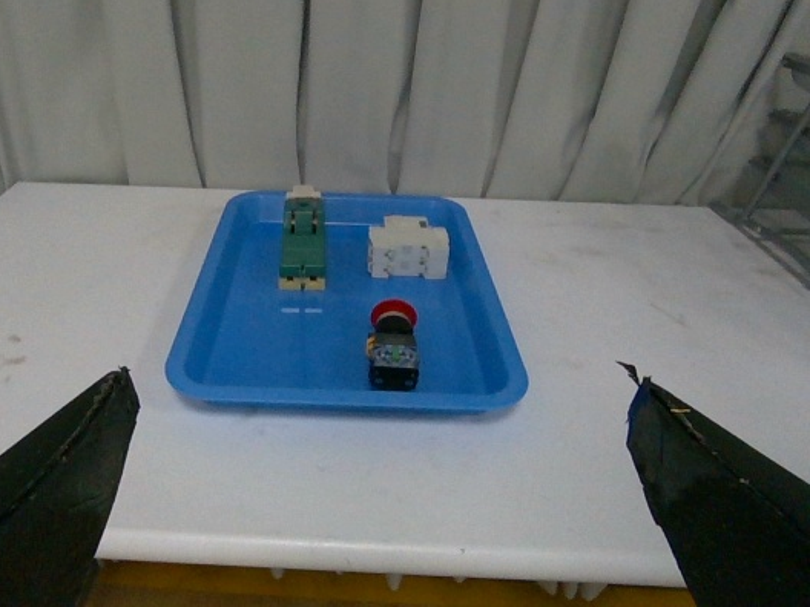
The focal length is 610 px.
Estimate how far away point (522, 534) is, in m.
0.37
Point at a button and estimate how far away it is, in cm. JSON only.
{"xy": [395, 348], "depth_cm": 46.1}
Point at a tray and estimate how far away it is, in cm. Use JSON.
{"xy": [214, 362], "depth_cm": 48.9}
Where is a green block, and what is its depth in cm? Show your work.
Position in the image: (306, 247)
Edges: (281, 239), (325, 239)
Apparent size = 325 − 281 = 44 px
Physical size ≈ 4.3 cm
Distance = focal length × physical size ÷ apparent size = 610 × 4.3 ÷ 44 = 59.6 cm
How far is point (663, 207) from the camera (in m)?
0.75
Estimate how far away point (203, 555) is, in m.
0.36
